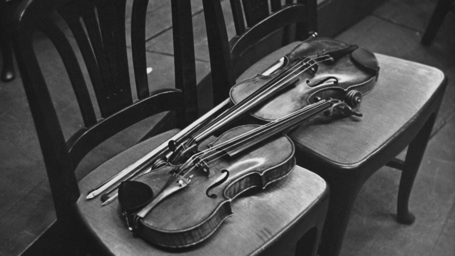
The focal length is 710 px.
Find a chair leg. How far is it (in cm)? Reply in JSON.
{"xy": [412, 171], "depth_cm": 174.1}
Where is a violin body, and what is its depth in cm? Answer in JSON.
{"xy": [211, 199], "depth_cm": 124.0}
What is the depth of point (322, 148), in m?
1.492
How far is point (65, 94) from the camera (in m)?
1.907
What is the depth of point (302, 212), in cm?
133.8
